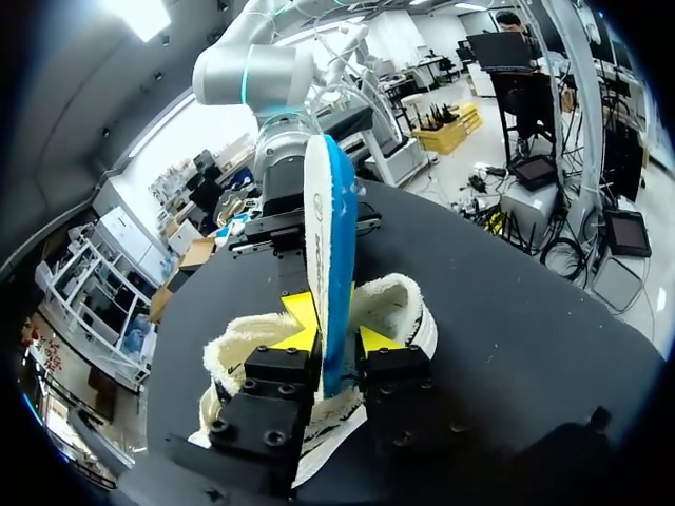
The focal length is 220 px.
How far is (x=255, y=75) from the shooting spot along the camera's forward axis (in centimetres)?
20.6

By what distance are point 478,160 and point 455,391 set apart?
1951 millimetres

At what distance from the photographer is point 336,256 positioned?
2.96 inches

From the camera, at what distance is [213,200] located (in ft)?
9.554

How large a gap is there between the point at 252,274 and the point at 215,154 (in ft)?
14.542

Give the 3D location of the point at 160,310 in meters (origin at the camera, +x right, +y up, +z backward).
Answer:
(-1.325, -0.469, -1.208)

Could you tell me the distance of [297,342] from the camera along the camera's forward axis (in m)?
0.095

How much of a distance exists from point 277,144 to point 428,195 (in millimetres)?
1503

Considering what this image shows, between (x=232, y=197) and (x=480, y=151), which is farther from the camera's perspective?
(x=480, y=151)

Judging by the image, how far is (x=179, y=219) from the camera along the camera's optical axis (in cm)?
349.8

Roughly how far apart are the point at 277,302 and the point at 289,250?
139mm

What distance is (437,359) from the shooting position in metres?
0.145

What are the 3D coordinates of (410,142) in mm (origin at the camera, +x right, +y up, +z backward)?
(570, 839, -1587)

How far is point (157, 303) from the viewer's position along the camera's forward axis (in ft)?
4.191

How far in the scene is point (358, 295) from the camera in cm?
17.2

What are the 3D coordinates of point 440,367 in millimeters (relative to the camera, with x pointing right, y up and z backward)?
(76, -91, -139)

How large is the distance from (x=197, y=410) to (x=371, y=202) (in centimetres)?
41.7

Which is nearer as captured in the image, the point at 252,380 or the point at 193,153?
the point at 252,380

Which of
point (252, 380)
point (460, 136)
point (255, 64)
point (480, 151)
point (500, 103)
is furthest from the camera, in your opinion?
point (460, 136)

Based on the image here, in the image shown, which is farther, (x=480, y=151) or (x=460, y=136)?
(x=460, y=136)

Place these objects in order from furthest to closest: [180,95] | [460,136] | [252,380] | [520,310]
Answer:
[180,95]
[460,136]
[520,310]
[252,380]

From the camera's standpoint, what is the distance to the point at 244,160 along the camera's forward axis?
11.984ft

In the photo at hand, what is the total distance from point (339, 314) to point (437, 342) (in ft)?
0.383
